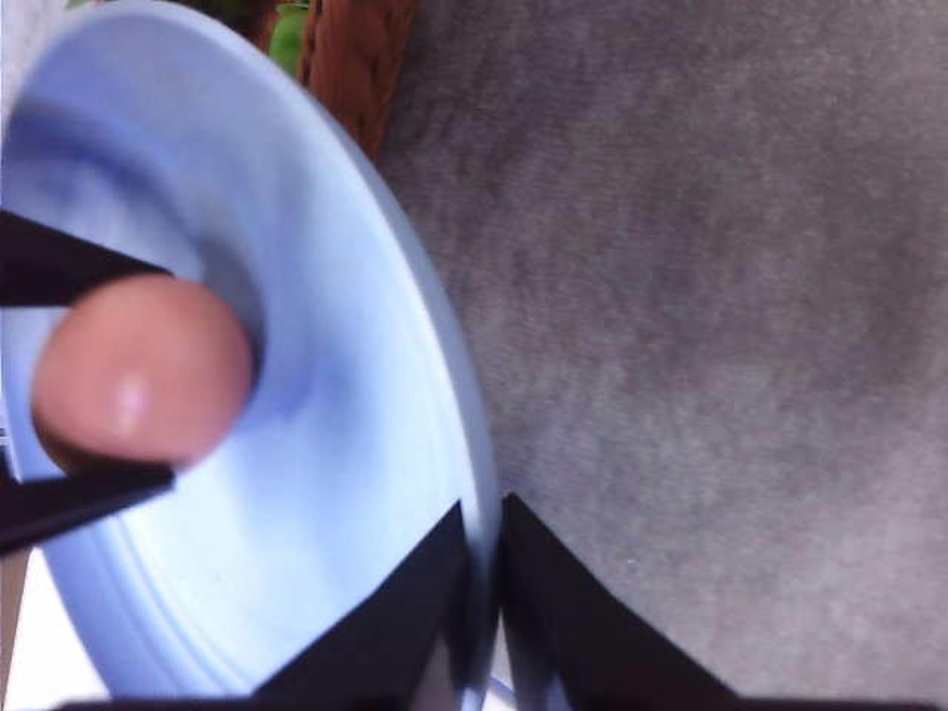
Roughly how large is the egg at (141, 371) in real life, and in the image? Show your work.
Physical size: about 4.3 cm
Endpoints: (139, 276), (144, 461)
Size in pixels = sqrt((144 - 139)^2 + (461 - 276)^2) = 185 px
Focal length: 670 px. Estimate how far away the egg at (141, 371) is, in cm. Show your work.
Depth = focal length * physical size / size in pixels = 670 * 4.3 / 185 = 15.6 cm
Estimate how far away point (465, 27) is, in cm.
26.7
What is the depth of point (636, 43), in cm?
22.0
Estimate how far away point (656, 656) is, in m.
0.072
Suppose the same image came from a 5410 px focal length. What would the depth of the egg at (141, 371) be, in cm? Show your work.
Depth = focal length * physical size / size in pixels = 5410 * 4.3 / 185 = 125.7 cm
